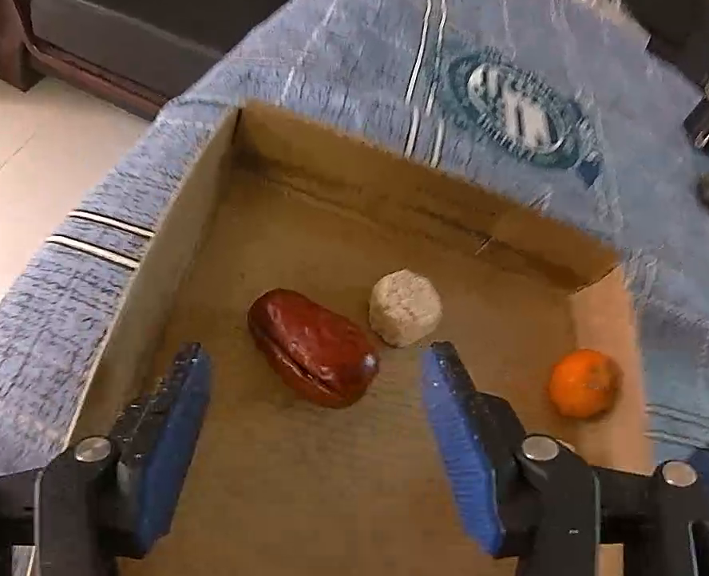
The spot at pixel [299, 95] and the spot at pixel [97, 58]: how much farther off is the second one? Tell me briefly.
by 24.8 inches

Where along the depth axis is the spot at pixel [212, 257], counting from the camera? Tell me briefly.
I'd say 7.4 inches.

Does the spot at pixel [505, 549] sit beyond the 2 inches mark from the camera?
yes

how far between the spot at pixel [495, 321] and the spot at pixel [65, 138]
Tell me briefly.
That's roughly 46.9 inches.

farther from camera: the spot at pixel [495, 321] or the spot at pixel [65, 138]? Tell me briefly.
The spot at pixel [65, 138] is farther.

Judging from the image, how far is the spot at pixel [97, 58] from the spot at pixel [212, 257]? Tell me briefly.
~38.4 inches

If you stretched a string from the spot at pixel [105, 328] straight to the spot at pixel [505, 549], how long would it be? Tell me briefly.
Close to 5.8 inches.

